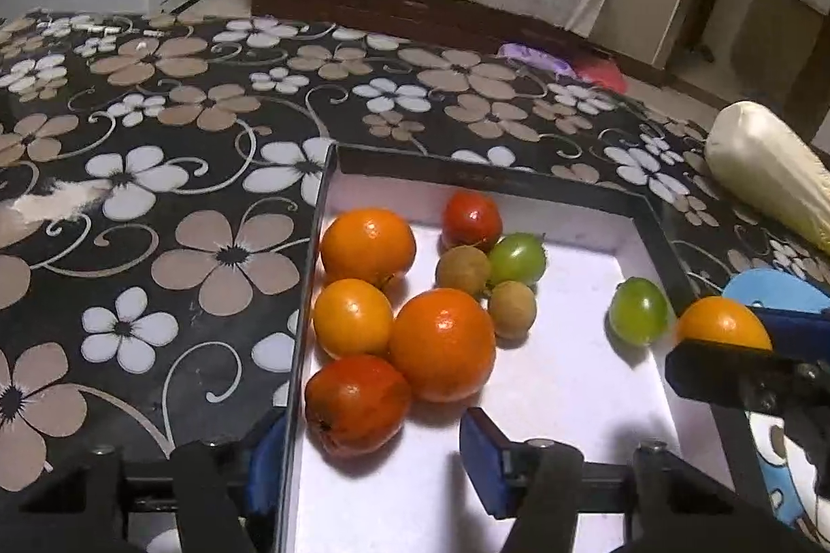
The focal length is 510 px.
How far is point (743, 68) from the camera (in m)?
2.442
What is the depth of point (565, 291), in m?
0.250
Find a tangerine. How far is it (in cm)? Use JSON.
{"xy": [718, 320], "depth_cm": 13.6}
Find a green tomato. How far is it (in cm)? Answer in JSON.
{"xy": [638, 307], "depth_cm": 21.7}
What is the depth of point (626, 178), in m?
0.343
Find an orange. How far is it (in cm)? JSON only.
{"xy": [441, 347], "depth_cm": 17.1}
